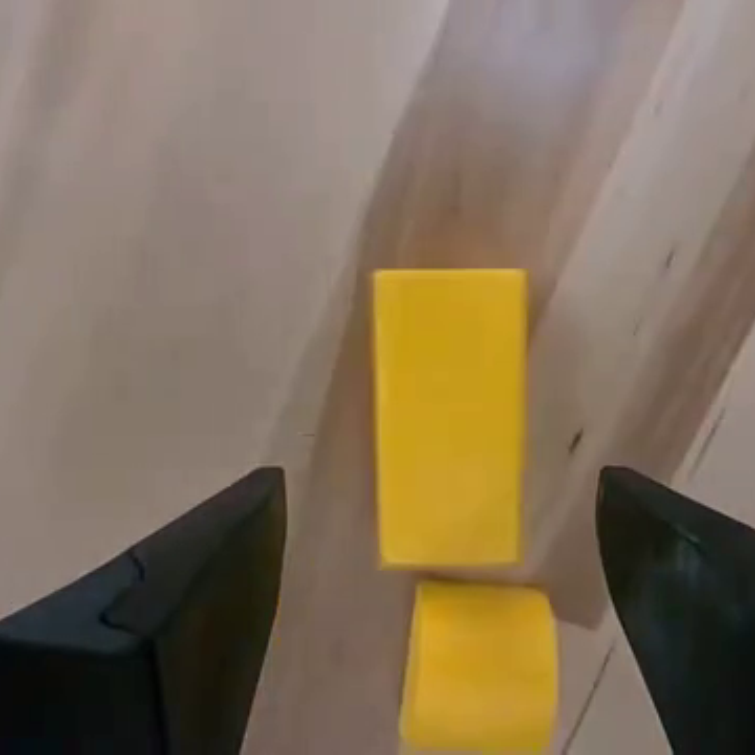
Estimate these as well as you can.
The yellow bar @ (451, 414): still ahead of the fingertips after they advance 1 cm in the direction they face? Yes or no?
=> yes
